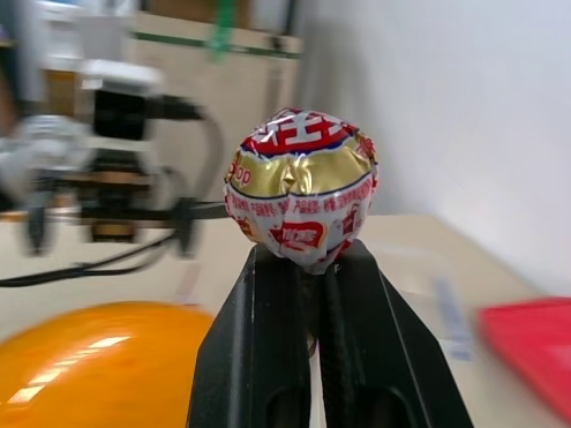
Is the lollipop @ (302,189) nearer to the camera than pixel (75,189), or the other way round?
lollipop @ (302,189)
How far is pixel (272,185) from me, looking through this camera? Report lengths in mm. Leave out the unit.
70
How far into the scene is pixel (295,294), counting from the camera? Report lengths in mm. Leave out the unit.
68
Camera distance of pixel (283,179)? Report lengths in mm. Leave out the unit.
70
